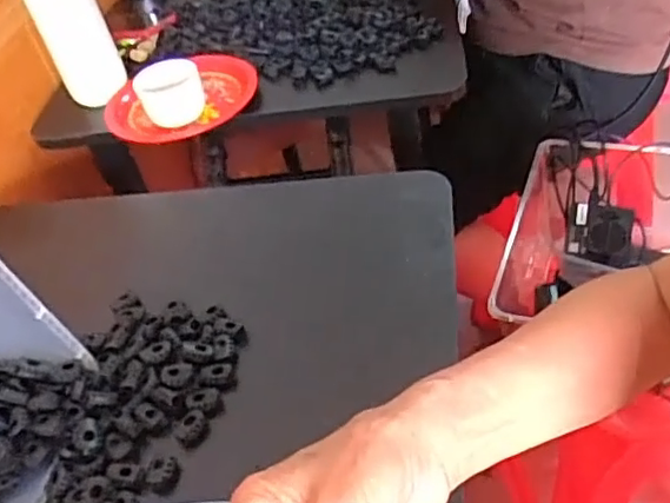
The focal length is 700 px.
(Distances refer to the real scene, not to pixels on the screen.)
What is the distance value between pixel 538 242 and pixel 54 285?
1.909ft

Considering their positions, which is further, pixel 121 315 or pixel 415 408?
pixel 121 315

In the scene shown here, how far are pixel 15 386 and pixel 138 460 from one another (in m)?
0.097

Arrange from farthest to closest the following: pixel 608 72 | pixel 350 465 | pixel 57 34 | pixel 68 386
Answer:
pixel 608 72, pixel 57 34, pixel 68 386, pixel 350 465

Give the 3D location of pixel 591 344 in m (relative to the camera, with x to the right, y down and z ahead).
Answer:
(0.141, 0.051, 0.375)

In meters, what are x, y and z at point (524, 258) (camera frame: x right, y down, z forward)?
(0.255, 0.009, 0.925)

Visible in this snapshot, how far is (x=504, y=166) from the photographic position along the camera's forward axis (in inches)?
42.02

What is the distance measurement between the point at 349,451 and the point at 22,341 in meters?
0.295

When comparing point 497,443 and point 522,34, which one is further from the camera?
point 522,34

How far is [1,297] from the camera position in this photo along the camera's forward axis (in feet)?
1.503

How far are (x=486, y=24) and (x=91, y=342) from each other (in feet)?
2.487

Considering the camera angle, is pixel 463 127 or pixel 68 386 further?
pixel 463 127

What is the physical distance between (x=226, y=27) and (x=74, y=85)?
0.638 feet

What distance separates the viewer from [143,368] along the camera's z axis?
0.494 metres

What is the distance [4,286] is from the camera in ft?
1.483

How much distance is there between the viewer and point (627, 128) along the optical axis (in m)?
1.024

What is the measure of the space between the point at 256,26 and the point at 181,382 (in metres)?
0.524

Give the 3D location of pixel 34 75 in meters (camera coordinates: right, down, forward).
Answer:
(-0.360, -0.211, 0.853)

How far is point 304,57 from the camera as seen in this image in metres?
0.819

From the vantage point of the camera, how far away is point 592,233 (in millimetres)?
783

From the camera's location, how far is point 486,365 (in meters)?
0.346

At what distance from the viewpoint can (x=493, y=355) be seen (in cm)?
35.4

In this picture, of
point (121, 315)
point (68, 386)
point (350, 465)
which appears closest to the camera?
point (350, 465)
